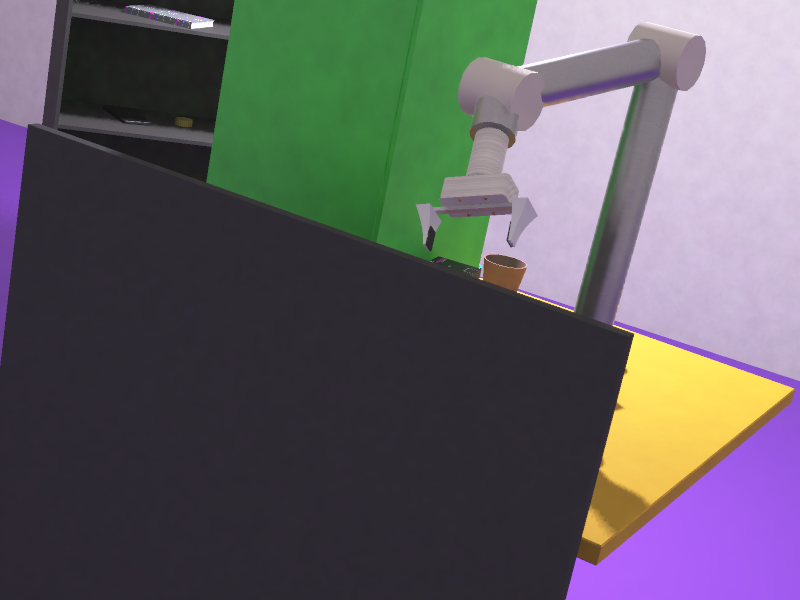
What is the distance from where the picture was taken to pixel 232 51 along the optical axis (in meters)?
2.157

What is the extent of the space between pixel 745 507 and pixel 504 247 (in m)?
1.904

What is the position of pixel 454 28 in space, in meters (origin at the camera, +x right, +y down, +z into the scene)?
(0.078, -0.390, 1.998)

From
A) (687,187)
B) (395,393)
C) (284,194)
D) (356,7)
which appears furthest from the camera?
(687,187)

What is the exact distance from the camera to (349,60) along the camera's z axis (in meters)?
2.013

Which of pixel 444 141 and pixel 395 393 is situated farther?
pixel 444 141

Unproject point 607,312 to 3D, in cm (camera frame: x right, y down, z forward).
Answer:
(29.8, 1.8, 200.0)

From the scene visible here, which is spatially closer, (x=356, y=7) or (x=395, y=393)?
(x=395, y=393)

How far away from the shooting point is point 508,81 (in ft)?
5.821

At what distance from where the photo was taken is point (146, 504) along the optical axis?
78.26 inches

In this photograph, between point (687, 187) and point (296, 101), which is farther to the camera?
point (687, 187)

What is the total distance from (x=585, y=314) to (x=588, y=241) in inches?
133.52

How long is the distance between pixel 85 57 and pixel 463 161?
1637 millimetres

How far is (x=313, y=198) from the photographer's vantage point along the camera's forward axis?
2.088 meters

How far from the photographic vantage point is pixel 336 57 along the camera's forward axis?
2028 mm

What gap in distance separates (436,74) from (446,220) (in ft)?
0.819

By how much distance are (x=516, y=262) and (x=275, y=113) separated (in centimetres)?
78.2

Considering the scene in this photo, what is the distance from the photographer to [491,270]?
2.684 metres

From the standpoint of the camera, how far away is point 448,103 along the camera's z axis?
204.8 centimetres

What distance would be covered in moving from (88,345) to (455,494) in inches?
24.03

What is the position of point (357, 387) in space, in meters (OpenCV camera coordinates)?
(-0.054, 0.111, 1.767)

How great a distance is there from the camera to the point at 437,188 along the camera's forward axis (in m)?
2.100

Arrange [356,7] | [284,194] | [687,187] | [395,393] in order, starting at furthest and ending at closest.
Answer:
1. [687,187]
2. [284,194]
3. [356,7]
4. [395,393]
